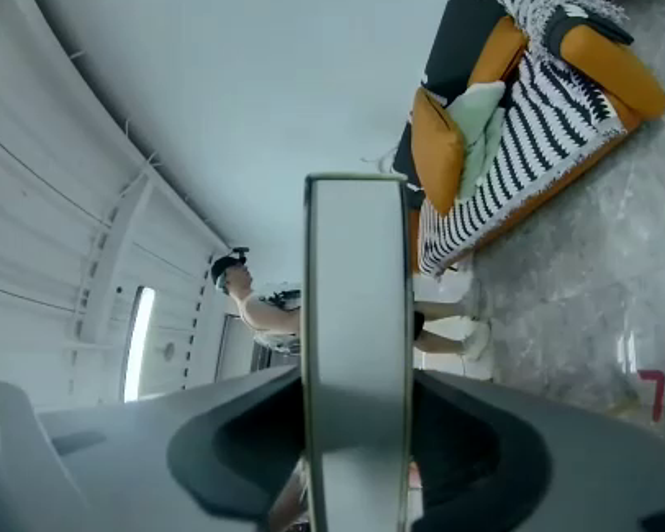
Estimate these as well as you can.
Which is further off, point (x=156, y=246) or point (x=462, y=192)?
Point (x=156, y=246).
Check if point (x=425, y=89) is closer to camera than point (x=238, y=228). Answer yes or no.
Yes.
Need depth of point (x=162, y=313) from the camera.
Around 8.7 feet.
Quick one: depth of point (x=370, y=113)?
Around 4.1 feet.
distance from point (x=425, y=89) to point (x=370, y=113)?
Around 1.2 feet.
